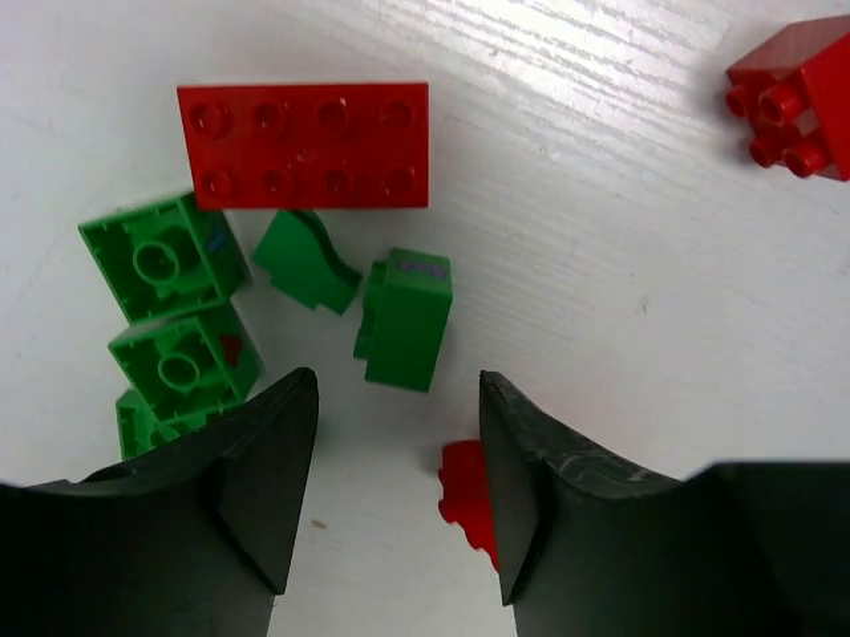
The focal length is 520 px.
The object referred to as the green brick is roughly 4.1 centimetres long.
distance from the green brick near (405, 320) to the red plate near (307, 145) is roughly 5.2 centimetres
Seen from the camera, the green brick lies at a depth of 14.4 centimetres.
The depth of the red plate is 13.3 centimetres.
